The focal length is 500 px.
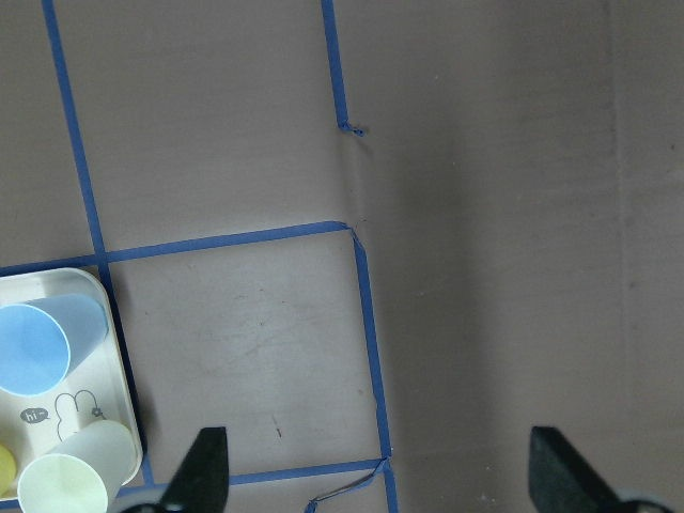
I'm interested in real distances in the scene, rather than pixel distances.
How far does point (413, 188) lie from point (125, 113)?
0.266m

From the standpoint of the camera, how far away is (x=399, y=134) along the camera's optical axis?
0.441m

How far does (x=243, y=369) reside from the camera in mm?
479

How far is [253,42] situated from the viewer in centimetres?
43.1

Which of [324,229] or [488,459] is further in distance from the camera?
[488,459]

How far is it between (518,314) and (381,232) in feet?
0.497

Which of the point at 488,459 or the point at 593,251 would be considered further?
the point at 488,459

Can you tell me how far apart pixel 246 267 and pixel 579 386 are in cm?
33.8

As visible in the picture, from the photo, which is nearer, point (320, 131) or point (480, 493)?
point (320, 131)

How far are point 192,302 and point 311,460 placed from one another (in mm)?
194

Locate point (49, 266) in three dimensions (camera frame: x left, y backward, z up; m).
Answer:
(0.279, -0.468, -0.008)

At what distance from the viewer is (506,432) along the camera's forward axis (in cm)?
48.4

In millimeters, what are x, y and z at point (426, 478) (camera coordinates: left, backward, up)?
(-82, -493, -219)

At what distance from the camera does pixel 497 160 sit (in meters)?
0.444

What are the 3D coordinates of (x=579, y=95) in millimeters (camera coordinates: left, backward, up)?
(-206, -434, 143)

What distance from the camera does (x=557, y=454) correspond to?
0.420ft

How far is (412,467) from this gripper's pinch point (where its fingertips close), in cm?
36.7

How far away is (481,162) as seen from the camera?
1.457 ft

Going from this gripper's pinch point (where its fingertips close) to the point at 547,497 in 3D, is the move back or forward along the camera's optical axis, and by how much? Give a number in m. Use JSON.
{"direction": "back", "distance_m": 0.027}

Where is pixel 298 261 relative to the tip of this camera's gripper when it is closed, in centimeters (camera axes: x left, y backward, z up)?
(5.5, -30.1, 5.5)

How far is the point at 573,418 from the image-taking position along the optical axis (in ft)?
1.576

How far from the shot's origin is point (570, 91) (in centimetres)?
43.3

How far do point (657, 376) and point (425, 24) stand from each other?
0.393 m

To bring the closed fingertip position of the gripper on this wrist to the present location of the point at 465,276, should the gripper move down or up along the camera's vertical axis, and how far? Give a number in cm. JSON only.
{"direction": "up", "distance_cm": 4.1}

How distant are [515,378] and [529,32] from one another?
31.4cm
